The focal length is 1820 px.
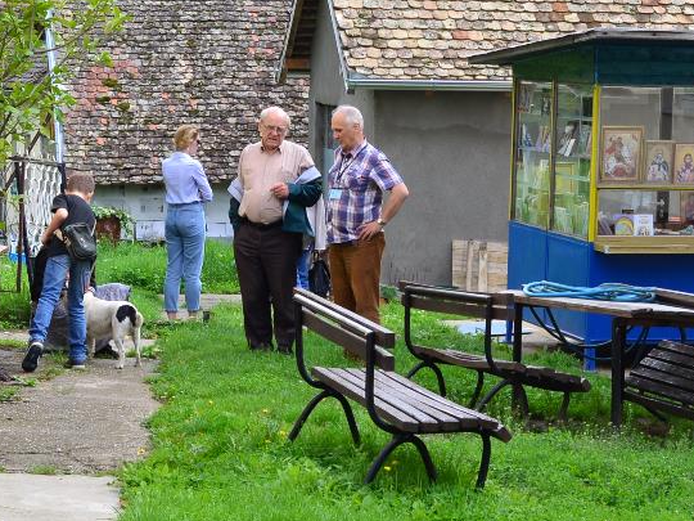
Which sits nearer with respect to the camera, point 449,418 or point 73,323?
point 449,418

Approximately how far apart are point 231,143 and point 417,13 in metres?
13.5

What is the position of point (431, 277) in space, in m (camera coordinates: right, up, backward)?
(1.09, -0.22, -23.63)

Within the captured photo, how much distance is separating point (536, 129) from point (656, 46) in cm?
202

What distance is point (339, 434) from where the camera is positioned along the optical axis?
32.2 feet

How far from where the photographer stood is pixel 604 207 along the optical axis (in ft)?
46.6

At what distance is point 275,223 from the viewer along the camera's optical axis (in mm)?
13852

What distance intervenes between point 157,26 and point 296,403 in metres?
26.4

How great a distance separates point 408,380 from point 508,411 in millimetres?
1043

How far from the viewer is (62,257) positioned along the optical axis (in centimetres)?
1443

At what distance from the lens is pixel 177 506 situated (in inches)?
320

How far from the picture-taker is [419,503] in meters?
8.21

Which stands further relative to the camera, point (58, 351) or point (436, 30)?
point (436, 30)

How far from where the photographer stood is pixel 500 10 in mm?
22273

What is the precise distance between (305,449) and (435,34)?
13.3 m

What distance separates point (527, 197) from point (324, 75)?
1014 cm

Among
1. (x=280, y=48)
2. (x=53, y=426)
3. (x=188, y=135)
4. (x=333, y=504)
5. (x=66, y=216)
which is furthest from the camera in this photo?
(x=280, y=48)

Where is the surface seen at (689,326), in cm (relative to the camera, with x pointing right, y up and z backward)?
(198, -38, -1043)

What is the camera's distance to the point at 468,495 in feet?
27.5

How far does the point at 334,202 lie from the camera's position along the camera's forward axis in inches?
527

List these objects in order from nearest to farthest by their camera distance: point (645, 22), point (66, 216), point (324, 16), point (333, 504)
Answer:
point (333, 504) → point (66, 216) → point (645, 22) → point (324, 16)

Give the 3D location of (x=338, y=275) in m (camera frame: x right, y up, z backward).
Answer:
(-0.06, -0.11, -13.53)

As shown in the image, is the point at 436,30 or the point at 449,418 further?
the point at 436,30
